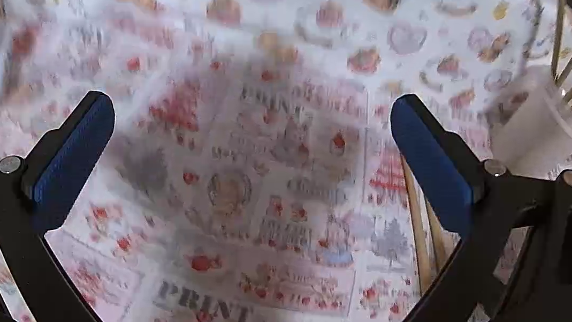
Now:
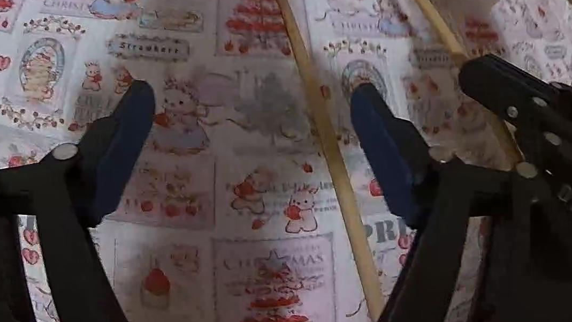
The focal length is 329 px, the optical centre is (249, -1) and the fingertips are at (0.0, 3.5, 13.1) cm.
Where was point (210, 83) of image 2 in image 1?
[357, 222]
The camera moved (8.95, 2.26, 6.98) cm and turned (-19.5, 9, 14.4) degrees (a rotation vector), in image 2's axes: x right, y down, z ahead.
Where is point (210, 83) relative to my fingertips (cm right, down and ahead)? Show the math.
Match in image 1: (357, 222)
Lens distortion: too large to triangulate
Estimated depth ≈ 16.0 cm
Right of the camera ≈ -2.0 cm
Down from the camera ≈ 4.2 cm
From the fingertips = (right, down, depth) - fingertips = (-2.0, 4.2, 16.0) - (0.0, 3.5, 13.1) = (-2.0, 0.7, 2.9) cm
Between the fingers? no
